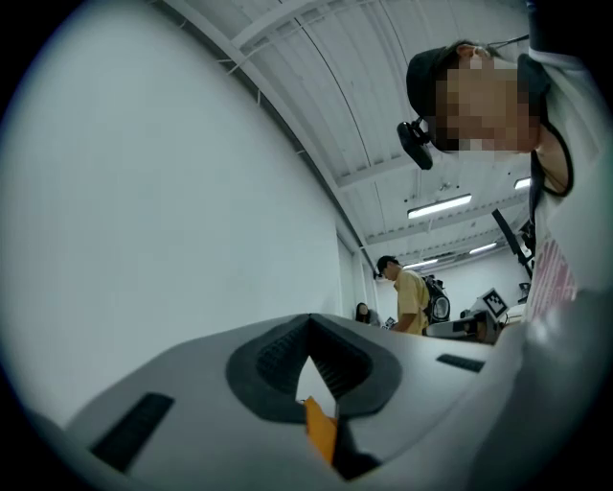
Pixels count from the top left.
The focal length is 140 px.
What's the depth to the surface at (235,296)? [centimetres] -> 50.8 cm
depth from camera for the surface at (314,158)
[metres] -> 1.369 m
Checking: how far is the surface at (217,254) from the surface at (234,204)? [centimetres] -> 24.5 cm
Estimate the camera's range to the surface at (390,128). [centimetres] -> 114.2 cm
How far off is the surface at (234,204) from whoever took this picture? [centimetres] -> 60.3 cm
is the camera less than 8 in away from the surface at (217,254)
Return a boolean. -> false
